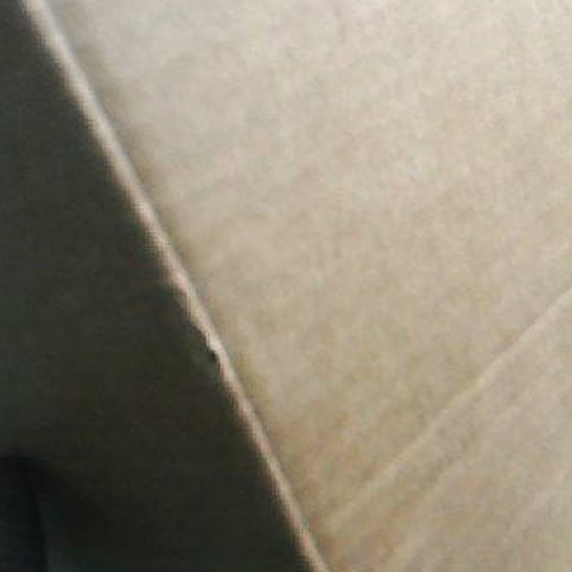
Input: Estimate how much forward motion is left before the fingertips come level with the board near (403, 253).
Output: 1.6cm
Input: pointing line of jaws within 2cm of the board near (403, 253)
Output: No
